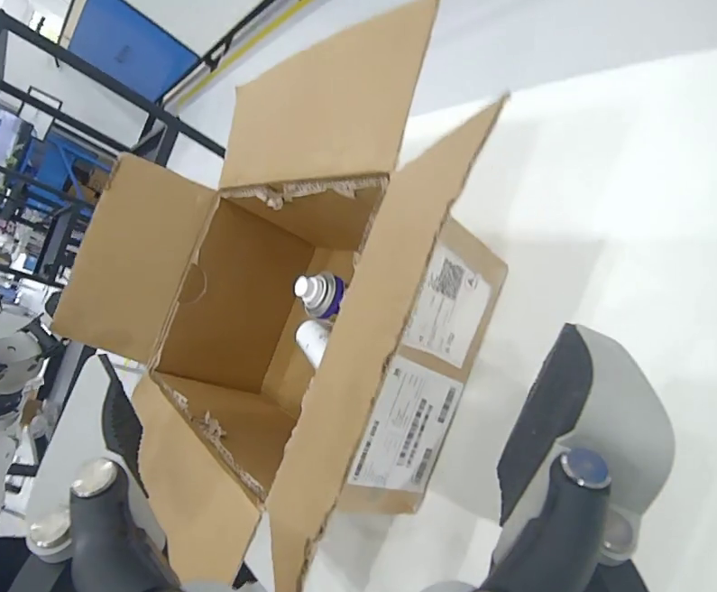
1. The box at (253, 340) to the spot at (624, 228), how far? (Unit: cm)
42.1
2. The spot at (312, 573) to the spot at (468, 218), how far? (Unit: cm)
38.6
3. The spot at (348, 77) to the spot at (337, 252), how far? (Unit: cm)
25.1
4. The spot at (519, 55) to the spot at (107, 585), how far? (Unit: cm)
159.6
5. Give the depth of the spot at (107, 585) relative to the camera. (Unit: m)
0.063
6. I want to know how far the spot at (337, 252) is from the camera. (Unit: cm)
55.9
